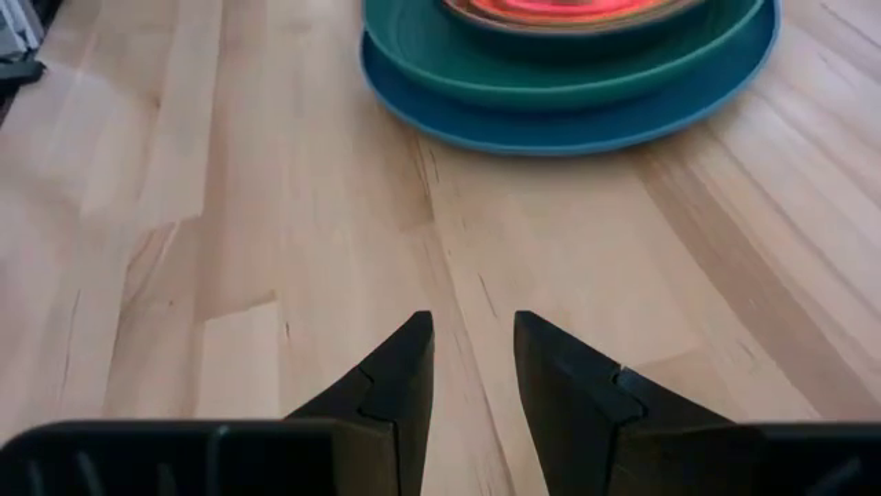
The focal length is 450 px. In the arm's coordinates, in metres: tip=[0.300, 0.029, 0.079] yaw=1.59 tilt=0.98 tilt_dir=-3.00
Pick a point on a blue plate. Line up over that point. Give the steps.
Blue plate: at (565, 127)
Going straight down, the gripper lands at: (502, 420)
Gap right in the picture ≈ 0.046 m
Gap up in the picture ≈ 0.142 m
Picture right, in the arm's axes = (cos(yaw), sin(yaw)) = (cos(1.59), sin(1.59)) = (-0.019, 1.000)
Picture up, in the arm's axes = (-sin(yaw), cos(yaw)) = (-1.000, -0.019)
Move = gap right × picture right + gap up × picture up = 0.046 × (-0.019, 1.000) + 0.142 × (-1.000, -0.019) = (-0.143, 0.043) m
Target = tip + move = (0.300, 0.029) + (-0.143, 0.043) = (0.157, 0.072) m
Length of the move = √((-0.143)² + 0.043²) = 0.149 m
Lined up before the move (within 0.02 m)? 0.149 ≥ 0.02, so no
